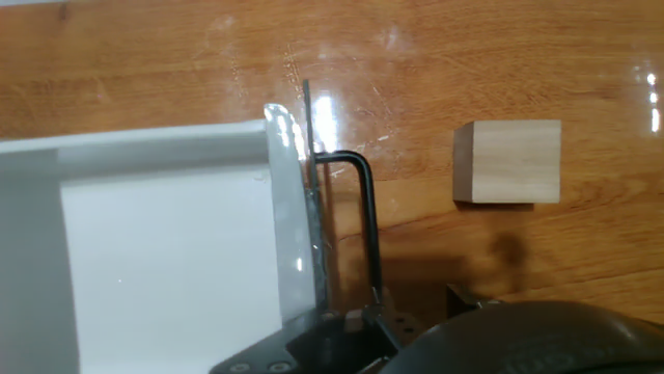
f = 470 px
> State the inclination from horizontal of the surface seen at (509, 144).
0 degrees
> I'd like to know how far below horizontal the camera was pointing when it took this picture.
89 degrees
